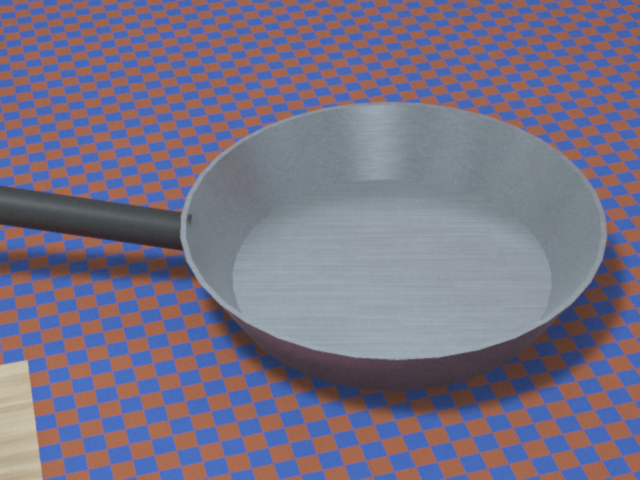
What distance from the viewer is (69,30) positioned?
3.420ft

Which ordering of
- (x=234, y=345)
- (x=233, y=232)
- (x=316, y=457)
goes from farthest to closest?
(x=233, y=232) > (x=234, y=345) > (x=316, y=457)

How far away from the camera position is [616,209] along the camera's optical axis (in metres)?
0.849

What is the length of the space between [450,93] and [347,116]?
0.123 m

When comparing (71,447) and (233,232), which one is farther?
(233,232)

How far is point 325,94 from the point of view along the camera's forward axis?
3.158ft

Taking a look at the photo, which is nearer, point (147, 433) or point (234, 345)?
point (147, 433)

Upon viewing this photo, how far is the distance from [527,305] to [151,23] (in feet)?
1.384

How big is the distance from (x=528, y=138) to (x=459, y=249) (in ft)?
0.274

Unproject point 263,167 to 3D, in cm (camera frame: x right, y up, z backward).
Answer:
(-3.5, 4.5, -84.5)

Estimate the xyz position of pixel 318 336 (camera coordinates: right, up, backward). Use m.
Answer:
(-0.001, -0.053, -0.756)

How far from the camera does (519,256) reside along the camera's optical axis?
80.8cm

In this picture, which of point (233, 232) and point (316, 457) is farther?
point (233, 232)

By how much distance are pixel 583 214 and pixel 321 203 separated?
0.165 meters

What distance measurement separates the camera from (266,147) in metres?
0.846

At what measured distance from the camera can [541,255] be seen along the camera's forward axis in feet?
2.652

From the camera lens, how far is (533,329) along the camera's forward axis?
2.288 feet

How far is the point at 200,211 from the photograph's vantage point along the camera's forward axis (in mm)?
794

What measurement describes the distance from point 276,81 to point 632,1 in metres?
0.295

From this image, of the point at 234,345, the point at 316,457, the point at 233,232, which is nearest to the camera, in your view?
the point at 316,457

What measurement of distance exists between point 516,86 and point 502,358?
30.0cm

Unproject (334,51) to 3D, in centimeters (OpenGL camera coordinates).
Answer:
(1.1, 13.9, -100.9)

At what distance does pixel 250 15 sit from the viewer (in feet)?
3.463
